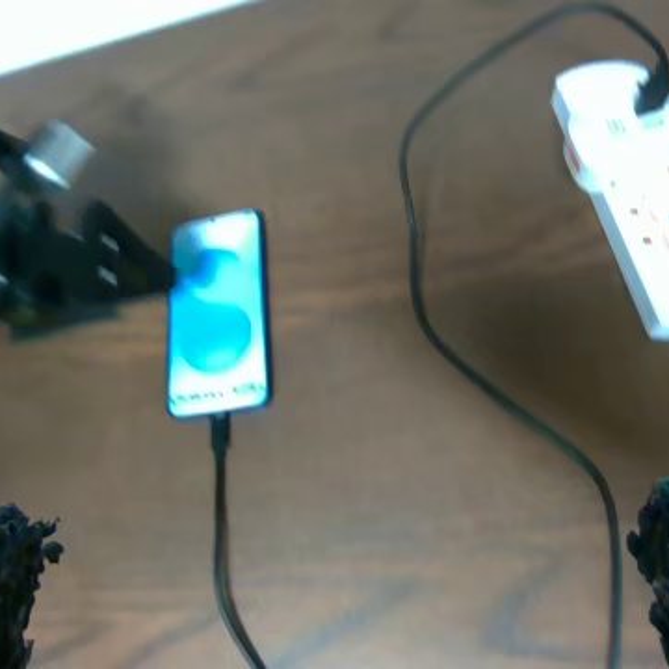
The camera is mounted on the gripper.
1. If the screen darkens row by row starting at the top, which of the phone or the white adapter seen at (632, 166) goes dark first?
the white adapter
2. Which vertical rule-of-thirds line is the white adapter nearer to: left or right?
right
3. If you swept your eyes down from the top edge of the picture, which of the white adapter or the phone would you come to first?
the white adapter
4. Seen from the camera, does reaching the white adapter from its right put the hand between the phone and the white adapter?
no
